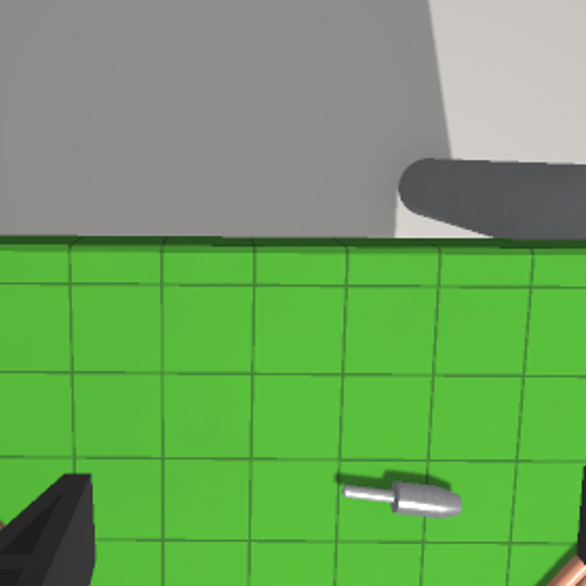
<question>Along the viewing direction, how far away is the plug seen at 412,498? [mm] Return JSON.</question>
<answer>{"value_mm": 244}</answer>
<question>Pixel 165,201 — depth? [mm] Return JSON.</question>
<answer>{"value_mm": 1069}</answer>
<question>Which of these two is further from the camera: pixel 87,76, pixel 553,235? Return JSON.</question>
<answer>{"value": "pixel 87,76"}</answer>
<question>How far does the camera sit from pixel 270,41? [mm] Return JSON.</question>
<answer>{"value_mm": 1040}</answer>
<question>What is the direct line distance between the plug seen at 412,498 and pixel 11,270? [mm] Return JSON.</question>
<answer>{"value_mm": 155}</answer>
